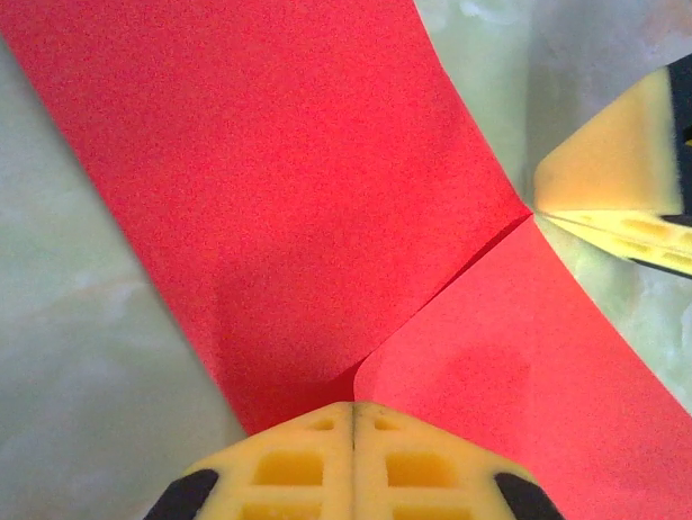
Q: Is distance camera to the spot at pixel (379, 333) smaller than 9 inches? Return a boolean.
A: true
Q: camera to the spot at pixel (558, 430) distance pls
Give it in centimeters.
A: 12.0
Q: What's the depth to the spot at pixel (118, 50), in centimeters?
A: 9.3
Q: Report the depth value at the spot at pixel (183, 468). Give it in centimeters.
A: 8.3
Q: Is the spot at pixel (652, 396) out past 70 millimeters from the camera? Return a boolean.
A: true
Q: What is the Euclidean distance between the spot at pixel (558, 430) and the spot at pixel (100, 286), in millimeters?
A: 118
